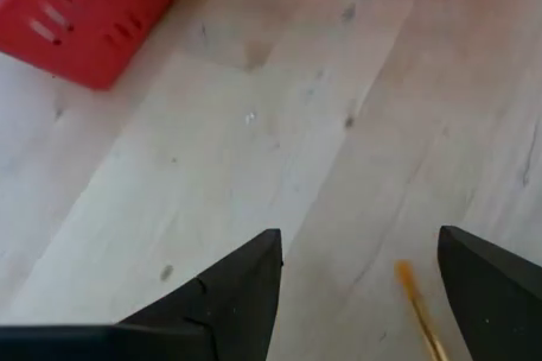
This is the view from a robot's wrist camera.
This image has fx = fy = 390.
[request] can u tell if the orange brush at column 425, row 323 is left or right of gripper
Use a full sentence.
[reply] In this image, the orange brush at column 425, row 323 sits on the gripper's right.
